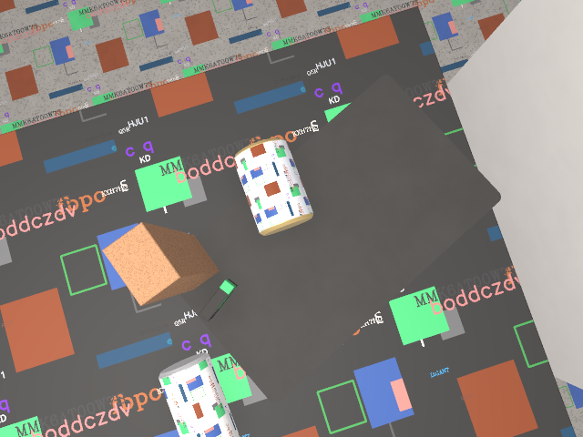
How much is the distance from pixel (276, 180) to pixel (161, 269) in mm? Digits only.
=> 195
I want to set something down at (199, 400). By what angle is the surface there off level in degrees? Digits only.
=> 22
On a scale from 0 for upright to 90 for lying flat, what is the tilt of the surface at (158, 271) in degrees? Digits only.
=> 90
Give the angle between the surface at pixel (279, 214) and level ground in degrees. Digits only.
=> 8
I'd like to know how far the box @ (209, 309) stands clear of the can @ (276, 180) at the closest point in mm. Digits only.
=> 74
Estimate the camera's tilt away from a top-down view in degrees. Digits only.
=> 5
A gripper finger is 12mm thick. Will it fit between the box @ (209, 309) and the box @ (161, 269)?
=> Yes.
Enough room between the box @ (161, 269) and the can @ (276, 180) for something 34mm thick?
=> Yes.
